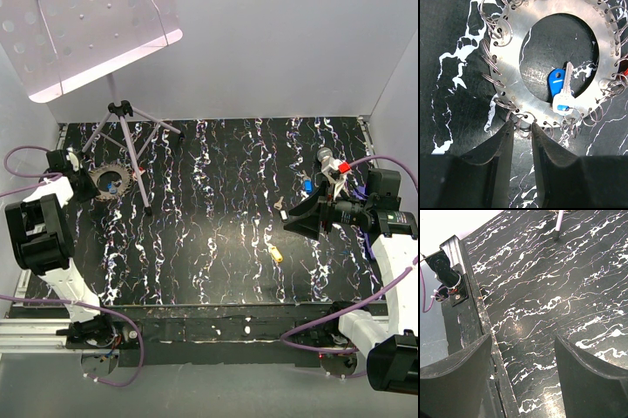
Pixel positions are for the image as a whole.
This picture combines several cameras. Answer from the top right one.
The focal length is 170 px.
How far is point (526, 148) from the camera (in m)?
0.187
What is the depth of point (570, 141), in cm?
20.3
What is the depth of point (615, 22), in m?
0.168
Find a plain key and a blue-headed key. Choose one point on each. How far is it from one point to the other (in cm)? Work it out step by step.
Plain key: at (566, 87), depth ≈ 17.3 cm
Blue-headed key: at (555, 80), depth ≈ 17.1 cm
Difference across the image ≈ 1.3 cm
Depth difference = 17.3 - 17.1 = 0.2 cm
Total distance = √(difference across the image² + depth difference²) = √(1.3² + 0.2²) = 1.3 cm
